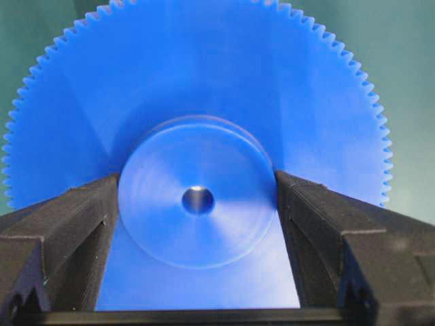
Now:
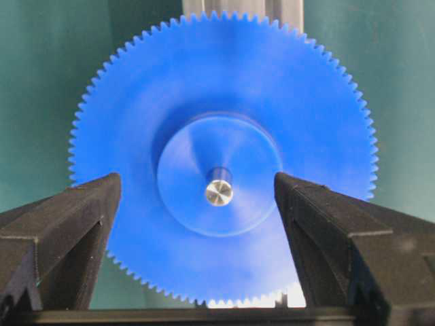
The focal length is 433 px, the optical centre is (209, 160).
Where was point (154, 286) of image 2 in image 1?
hidden
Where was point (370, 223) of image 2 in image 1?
on the gripper
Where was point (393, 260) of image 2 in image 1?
on the gripper
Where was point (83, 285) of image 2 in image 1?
on the gripper
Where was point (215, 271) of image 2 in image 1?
hidden
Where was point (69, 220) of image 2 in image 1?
on the gripper
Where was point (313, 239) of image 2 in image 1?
on the gripper
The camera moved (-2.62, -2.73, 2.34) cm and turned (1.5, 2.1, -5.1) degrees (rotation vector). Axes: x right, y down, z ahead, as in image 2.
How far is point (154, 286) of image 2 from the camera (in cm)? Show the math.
Match in image 1: hidden, so can't triangulate
Estimated depth: about 23.9 cm
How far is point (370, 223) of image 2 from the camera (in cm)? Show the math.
Match in image 1: it moves with the camera, so can't triangulate
Estimated depth: about 10.3 cm
